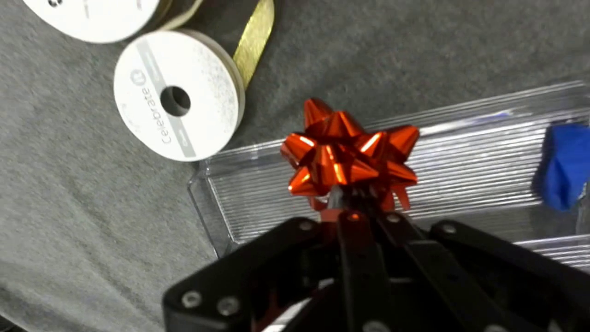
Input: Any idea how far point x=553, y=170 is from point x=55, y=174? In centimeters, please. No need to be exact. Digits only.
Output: 36
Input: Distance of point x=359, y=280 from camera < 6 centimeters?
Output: no
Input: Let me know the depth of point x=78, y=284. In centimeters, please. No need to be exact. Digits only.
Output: 34
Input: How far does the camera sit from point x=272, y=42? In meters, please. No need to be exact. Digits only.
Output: 0.21
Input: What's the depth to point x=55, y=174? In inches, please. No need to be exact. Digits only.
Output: 11
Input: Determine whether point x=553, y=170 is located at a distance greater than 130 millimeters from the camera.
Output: yes
